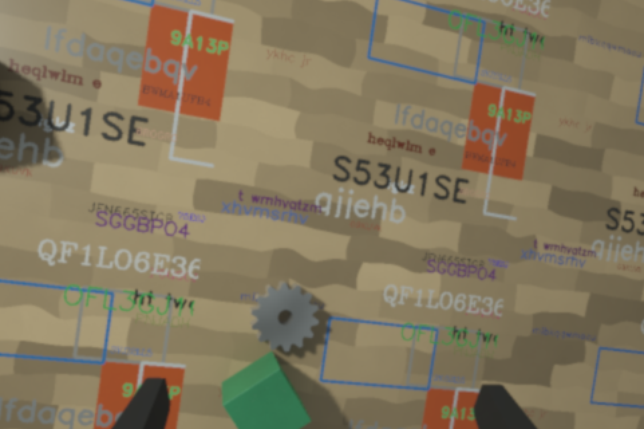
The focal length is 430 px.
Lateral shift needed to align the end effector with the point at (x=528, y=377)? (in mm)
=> Something like 153 mm right.
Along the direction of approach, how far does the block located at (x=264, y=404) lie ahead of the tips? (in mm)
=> 59 mm or so.
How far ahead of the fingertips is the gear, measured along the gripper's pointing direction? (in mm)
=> Close to 103 mm.
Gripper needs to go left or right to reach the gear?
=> The answer is left.
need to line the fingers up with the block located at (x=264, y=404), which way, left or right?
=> For the block located at (x=264, y=404), it's left.
